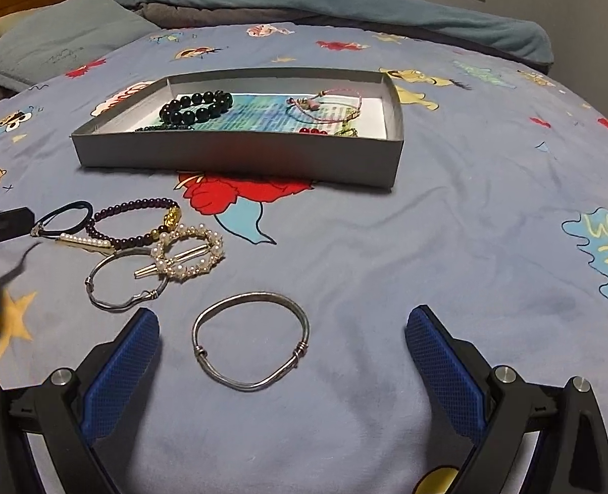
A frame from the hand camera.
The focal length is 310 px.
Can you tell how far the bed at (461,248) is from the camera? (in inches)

6.4 inches.

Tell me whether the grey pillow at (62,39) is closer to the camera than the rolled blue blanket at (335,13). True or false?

True.

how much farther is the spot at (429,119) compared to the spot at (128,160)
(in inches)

2.9 inches.

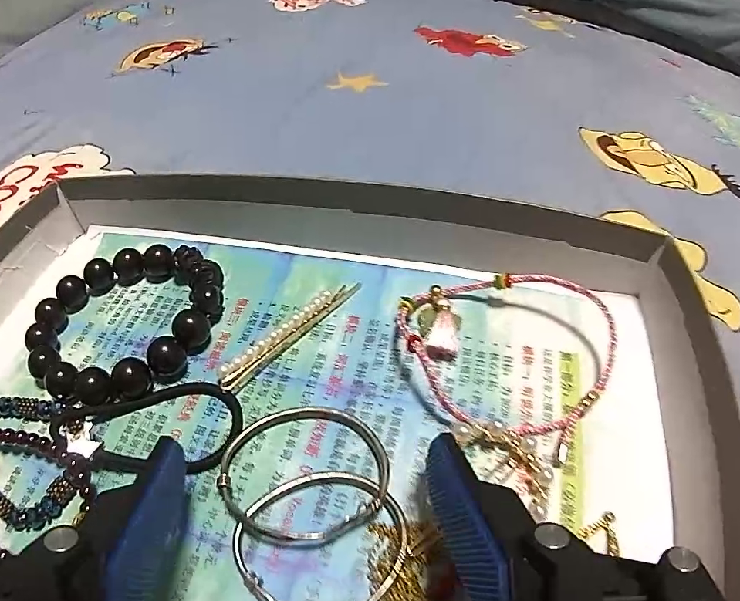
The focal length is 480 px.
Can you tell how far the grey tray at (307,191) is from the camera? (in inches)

7.5 inches.

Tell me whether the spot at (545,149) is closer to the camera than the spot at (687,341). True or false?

False.

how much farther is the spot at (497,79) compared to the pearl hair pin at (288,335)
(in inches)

8.8 inches.

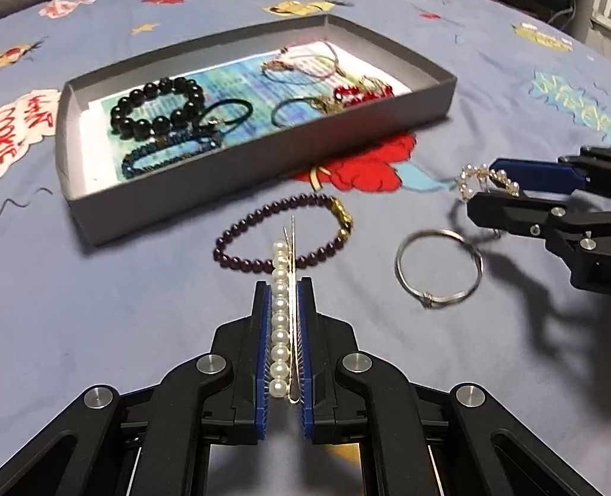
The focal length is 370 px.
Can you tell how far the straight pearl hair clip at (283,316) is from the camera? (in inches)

4.6 inches.

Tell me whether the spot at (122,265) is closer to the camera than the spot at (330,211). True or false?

True.

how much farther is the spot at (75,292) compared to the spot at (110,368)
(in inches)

0.9 inches.

